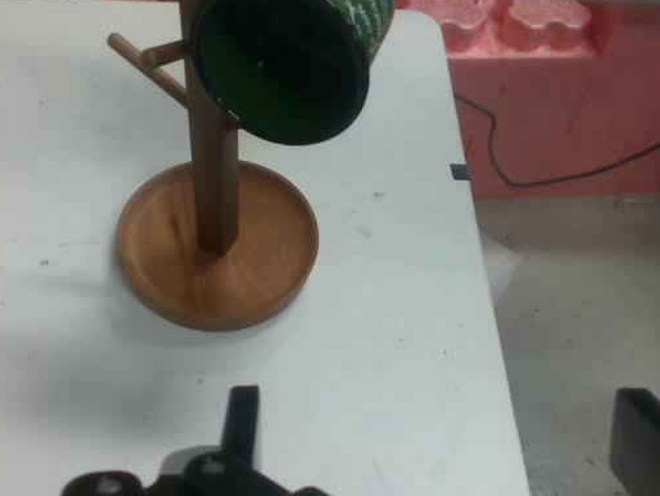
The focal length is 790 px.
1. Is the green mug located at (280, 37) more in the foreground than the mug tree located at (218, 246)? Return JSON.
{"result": true}
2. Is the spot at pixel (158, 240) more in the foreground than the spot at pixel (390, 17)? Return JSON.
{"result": false}
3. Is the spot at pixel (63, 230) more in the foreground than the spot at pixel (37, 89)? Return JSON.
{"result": true}
